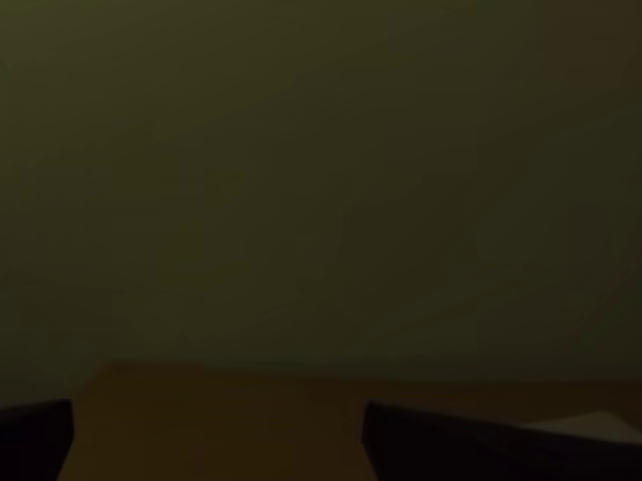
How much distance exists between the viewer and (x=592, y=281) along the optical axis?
1.990 feet

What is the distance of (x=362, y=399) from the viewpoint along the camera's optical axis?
0.48 m

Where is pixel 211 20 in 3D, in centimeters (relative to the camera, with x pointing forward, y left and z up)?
(55.3, 12.2, 27.4)

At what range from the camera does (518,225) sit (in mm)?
594

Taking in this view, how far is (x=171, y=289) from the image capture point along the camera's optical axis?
574 millimetres

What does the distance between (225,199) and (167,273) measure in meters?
0.11

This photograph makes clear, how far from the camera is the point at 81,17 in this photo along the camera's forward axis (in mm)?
540

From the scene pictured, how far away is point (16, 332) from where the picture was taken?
0.56 metres

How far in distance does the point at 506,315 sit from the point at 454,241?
12.0 cm

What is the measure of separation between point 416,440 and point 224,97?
536 millimetres

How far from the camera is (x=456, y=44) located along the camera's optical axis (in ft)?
1.88

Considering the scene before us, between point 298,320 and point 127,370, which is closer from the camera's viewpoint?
point 127,370

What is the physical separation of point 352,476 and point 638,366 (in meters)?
0.55

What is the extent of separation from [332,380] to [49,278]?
378 millimetres

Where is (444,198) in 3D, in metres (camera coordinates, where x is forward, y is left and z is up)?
(0.586, -0.151, 0.052)

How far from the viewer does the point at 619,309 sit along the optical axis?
0.61 m

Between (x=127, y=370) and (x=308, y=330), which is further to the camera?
(x=308, y=330)

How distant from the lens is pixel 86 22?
21.31 inches

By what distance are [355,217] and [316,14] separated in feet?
0.83

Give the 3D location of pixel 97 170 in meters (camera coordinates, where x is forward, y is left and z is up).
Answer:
(0.557, 0.269, 0.091)
